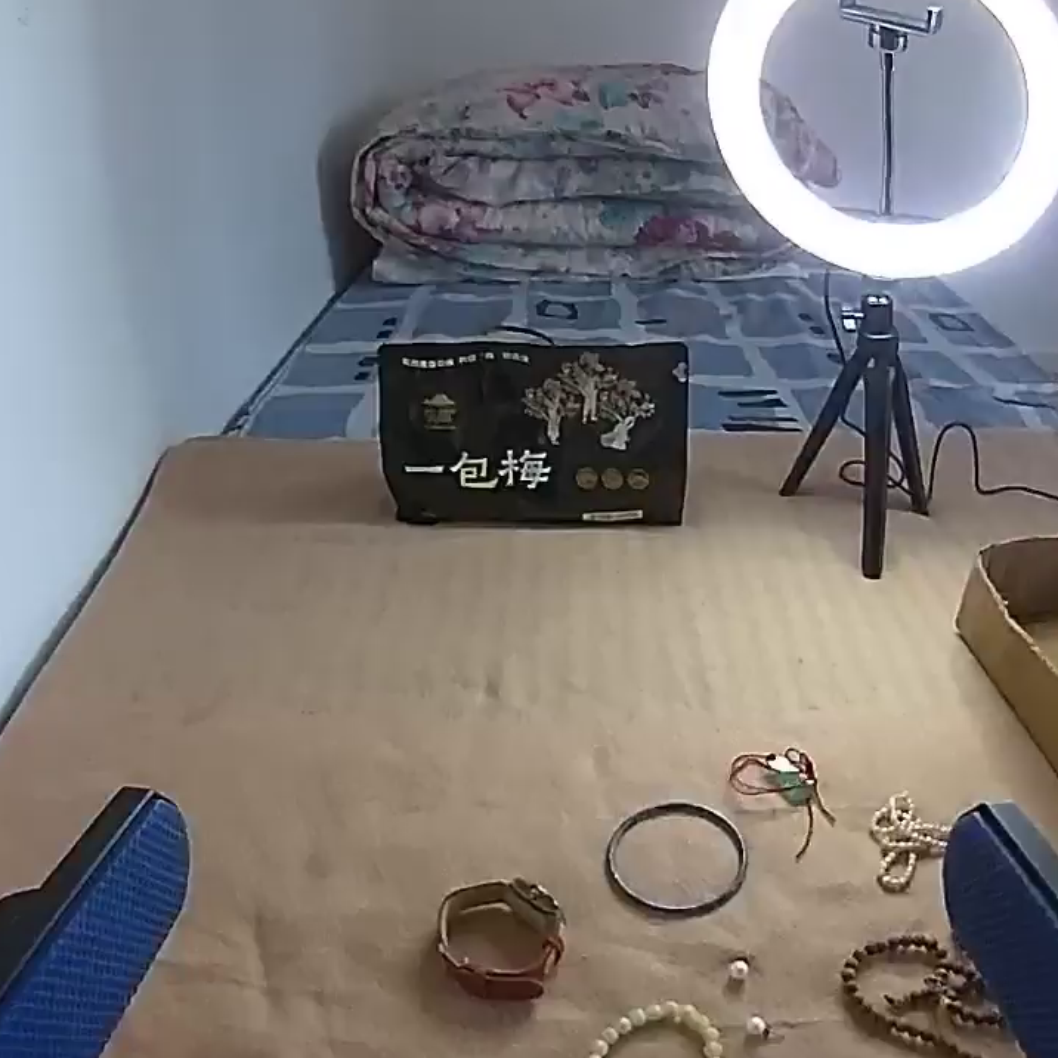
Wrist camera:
How far are the tripod @ (869, 367) and the black bag @ (492, 433) from each other (millimeters)? Digits only.
Answer: 290
How long would the black bag @ (492, 433) be if I held it up to a ruler (millimeters)? Digits only.
Answer: 234
I need the width of the black bag @ (492, 433). In millimeters, please. Digits only.
Answer: 138
Tell me the distance from the viewpoint to the tripod @ (869, 367). In millimeters, please. Digits only.
Answer: 643
The brown watch @ (525, 900) and the black bag @ (492, 433): which is further from the camera?
Answer: black bag
